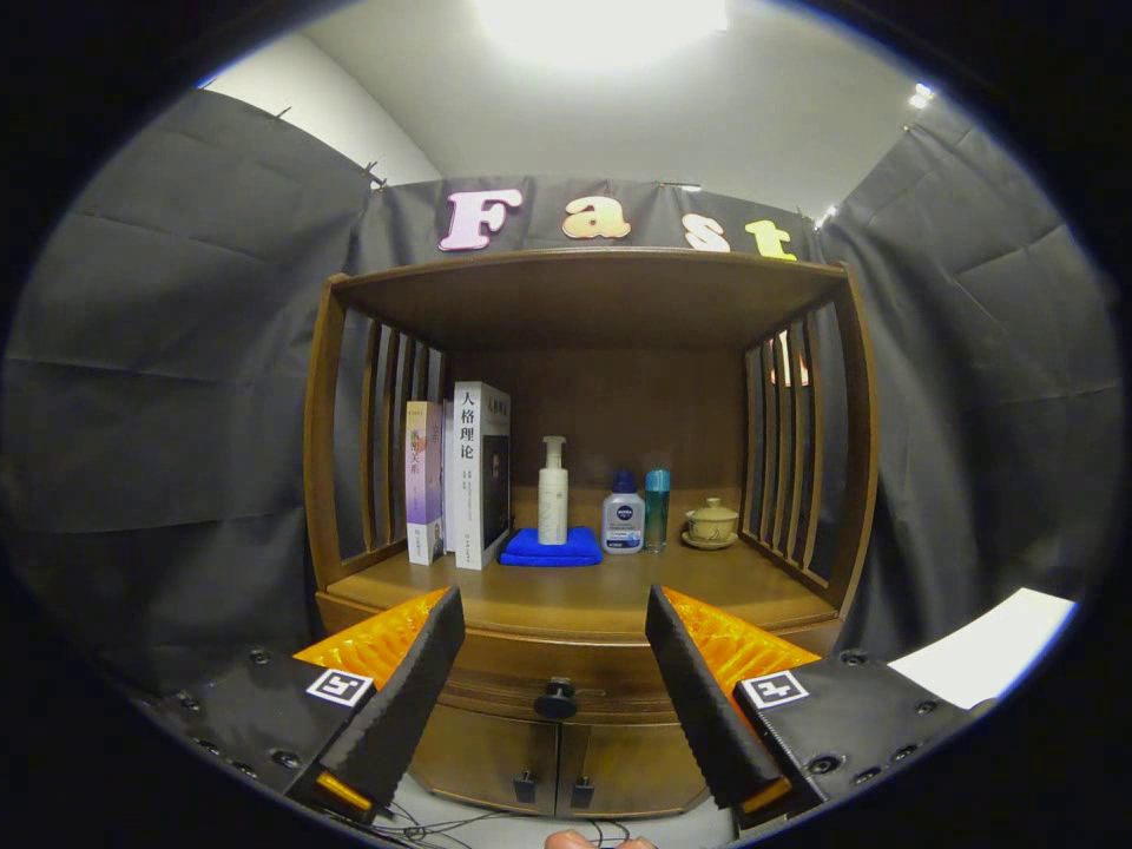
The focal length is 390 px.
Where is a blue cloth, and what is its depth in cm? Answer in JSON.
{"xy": [580, 552], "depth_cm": 49.0}
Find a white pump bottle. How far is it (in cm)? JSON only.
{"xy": [553, 475], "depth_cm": 54.9}
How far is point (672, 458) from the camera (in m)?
0.63
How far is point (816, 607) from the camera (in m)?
0.30
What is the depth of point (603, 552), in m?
0.54
